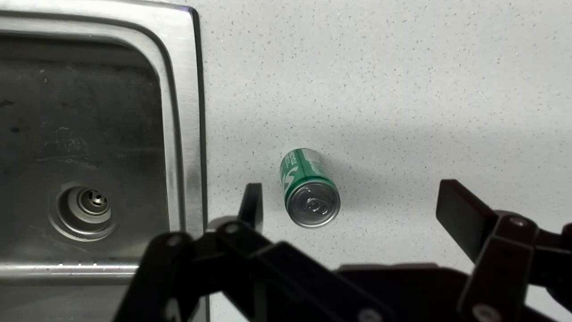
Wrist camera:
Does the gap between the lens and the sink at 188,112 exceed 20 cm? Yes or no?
Yes.
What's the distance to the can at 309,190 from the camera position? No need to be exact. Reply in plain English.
31 cm.
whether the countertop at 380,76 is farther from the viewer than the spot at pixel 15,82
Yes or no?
No.
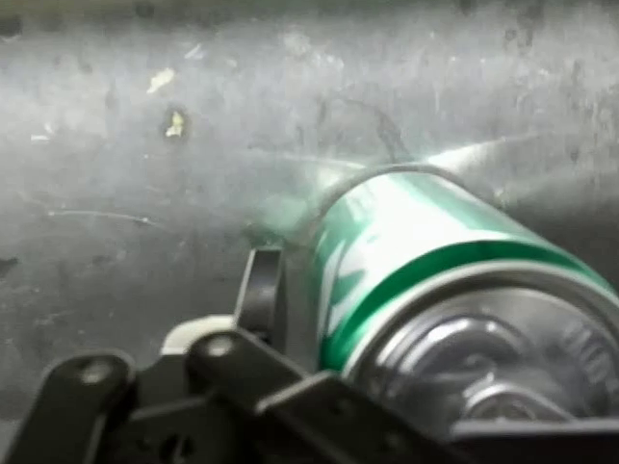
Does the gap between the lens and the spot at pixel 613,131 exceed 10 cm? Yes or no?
Yes.
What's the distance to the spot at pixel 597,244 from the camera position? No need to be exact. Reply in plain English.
21 cm.
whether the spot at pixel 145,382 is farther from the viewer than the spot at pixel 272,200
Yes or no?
No.
